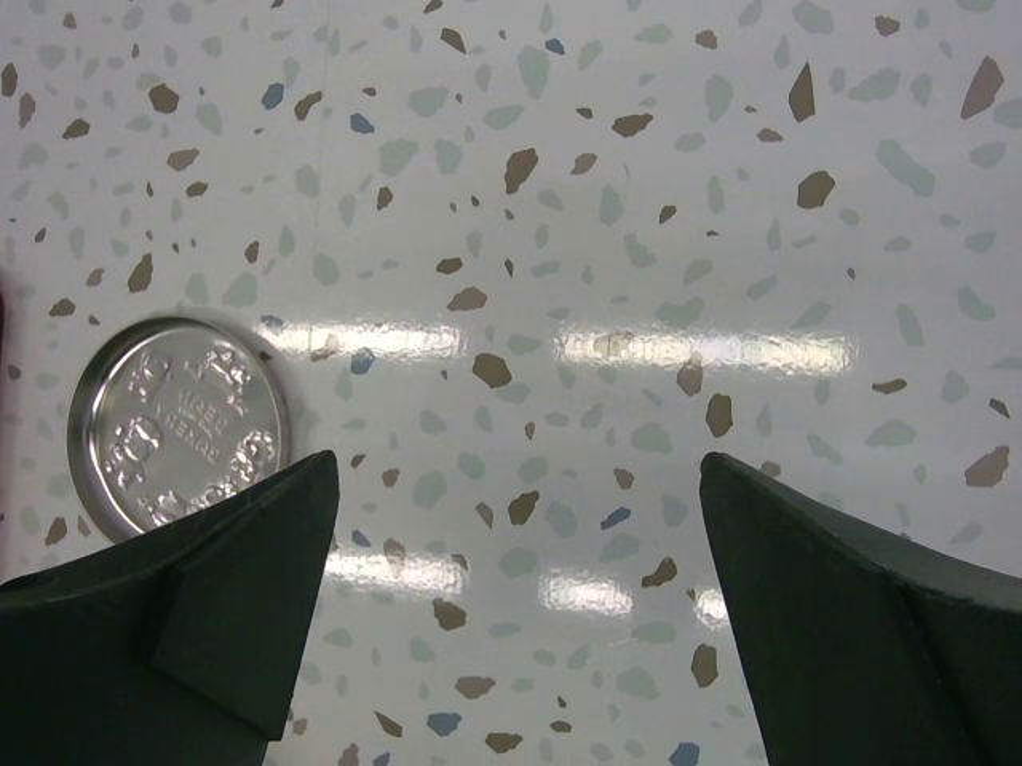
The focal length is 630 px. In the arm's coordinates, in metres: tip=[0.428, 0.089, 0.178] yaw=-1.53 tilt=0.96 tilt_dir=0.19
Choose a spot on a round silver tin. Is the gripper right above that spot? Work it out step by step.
Round silver tin: at (176, 418)
Spot straight below the gripper: (592, 450)
Offset right in the picture ≈ -0.234 m
Offset up in the picture ≈ 0.016 m
Picture right, in the arm's axes = (cos(yaw), sin(yaw)) = (cos(-1.53), sin(-1.53)) = (0.041, -0.999)
Picture up, in the arm's axes = (-sin(yaw), cos(yaw)) = (0.999, 0.041)
Move = offset right · picture right + offset up · picture up = -0.234 · (0.041, -0.999) + 0.016 · (0.999, 0.041) = (0.006, 0.234) m
Target = tip + move = (0.428, 0.089) + (0.006, 0.234) = (0.434, 0.323) m
Distance to move = √(0.006² + 0.234²) = 0.234 m
Lined up (within 0.02 m)? 0.234 ≥ 0.02, so no
